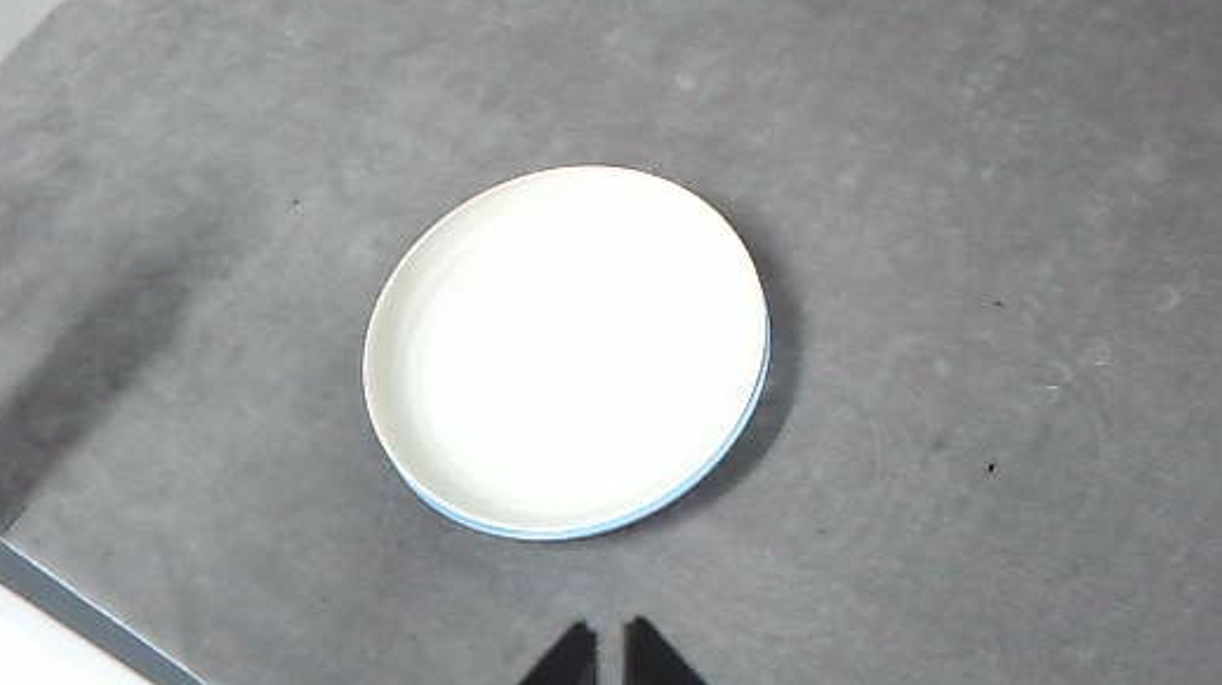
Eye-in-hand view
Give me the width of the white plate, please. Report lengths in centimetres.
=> 20.2 cm
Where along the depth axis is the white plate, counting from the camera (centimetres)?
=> 53.8 cm
